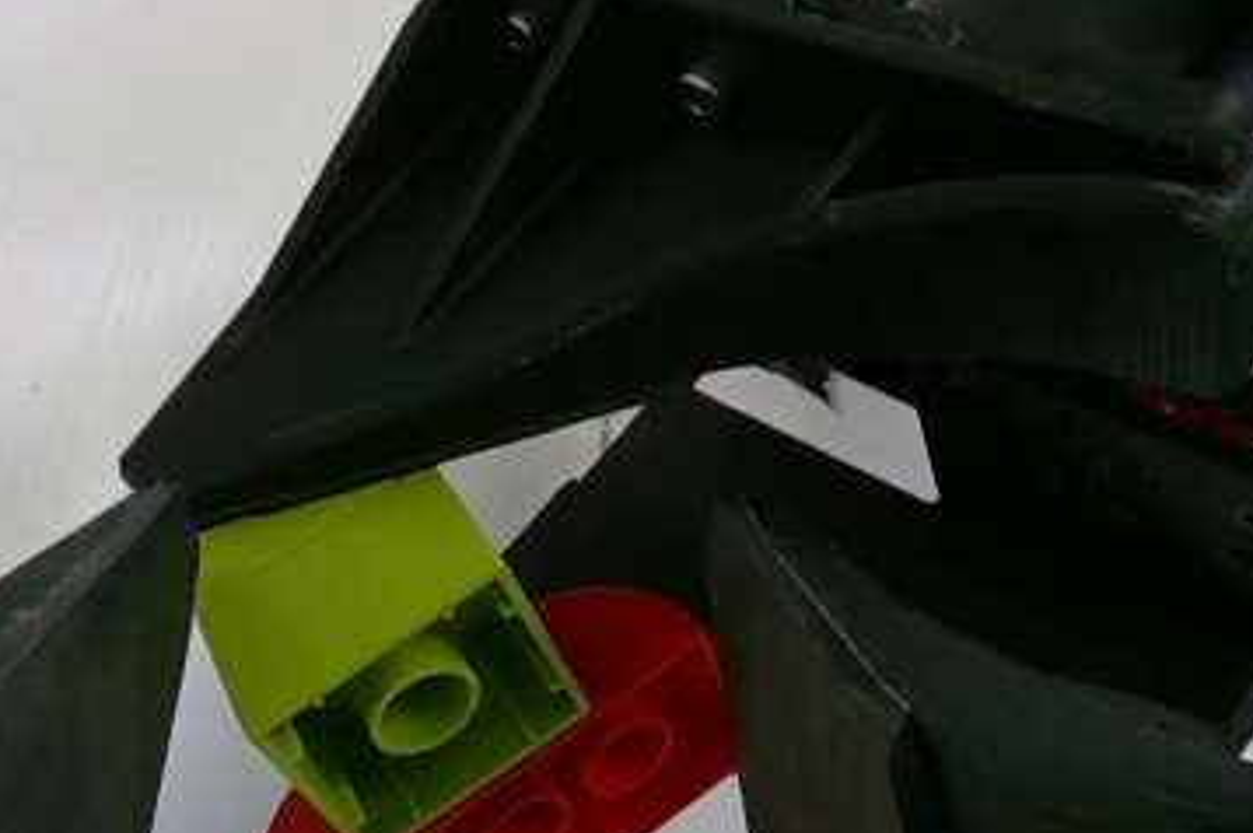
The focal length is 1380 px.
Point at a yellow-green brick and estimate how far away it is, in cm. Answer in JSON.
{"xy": [397, 677], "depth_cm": 14.7}
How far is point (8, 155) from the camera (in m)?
0.351
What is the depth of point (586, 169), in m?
0.163
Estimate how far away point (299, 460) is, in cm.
15.5
